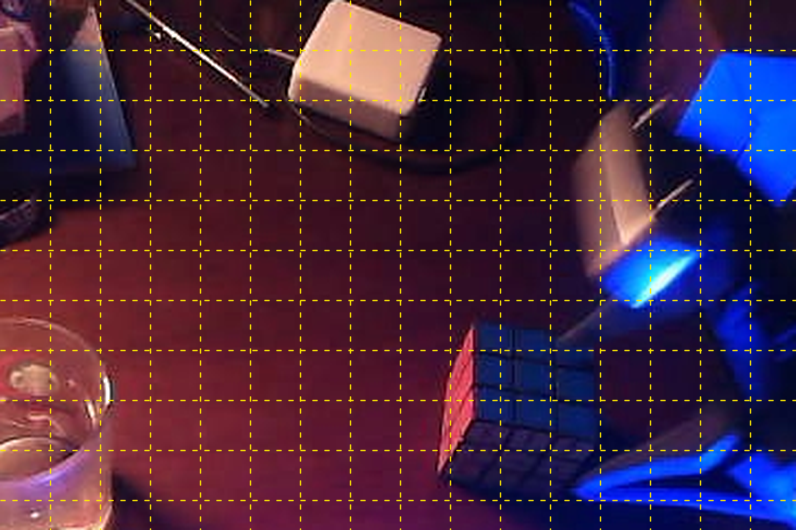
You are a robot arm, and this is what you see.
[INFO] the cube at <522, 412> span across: 7 centimetres
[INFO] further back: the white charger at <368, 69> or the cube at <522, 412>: the white charger
